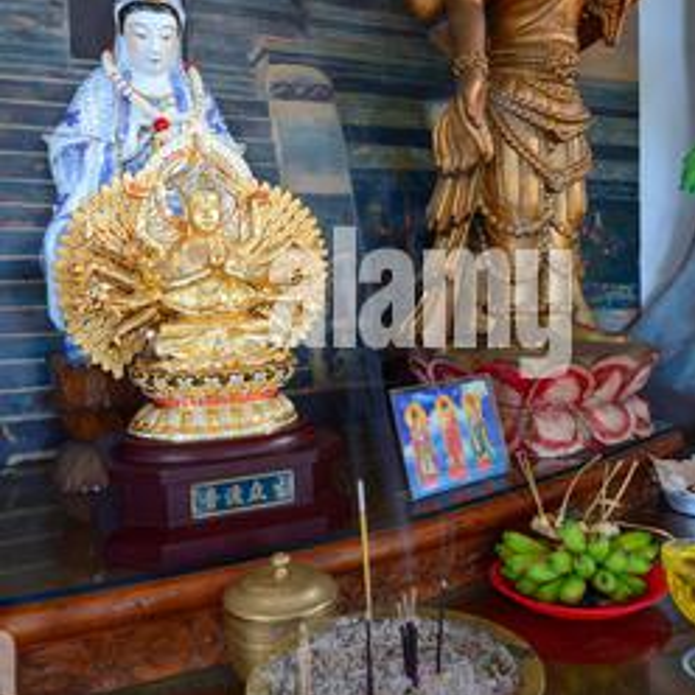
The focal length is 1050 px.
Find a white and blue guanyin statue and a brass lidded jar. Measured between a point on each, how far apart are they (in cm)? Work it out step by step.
White and blue guanyin statue: pixel (124, 107), depth ~ 123.6 cm
Brass lidded jar: pixel (273, 609), depth ~ 83.1 cm
Offset in the image plane ~ 53.7 cm
Depth offset = 123.6 - 83.1 = 40.5 cm
Total distance = sqrt(offset in the image plane**2 + depth offset**2) = sqrt(53.7**2 + 40.5**2) = 67.3 cm
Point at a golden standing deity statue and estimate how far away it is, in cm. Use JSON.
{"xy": [522, 15], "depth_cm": 138.3}
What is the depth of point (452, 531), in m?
1.066
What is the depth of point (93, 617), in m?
0.864
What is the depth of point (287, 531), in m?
0.992
